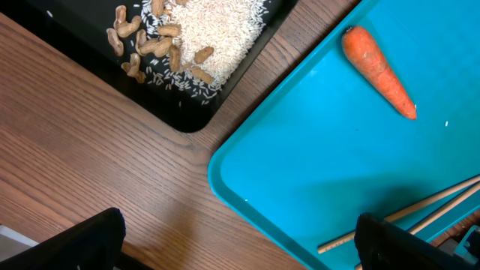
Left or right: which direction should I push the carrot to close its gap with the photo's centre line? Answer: left
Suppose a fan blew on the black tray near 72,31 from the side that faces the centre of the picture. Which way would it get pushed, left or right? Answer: left
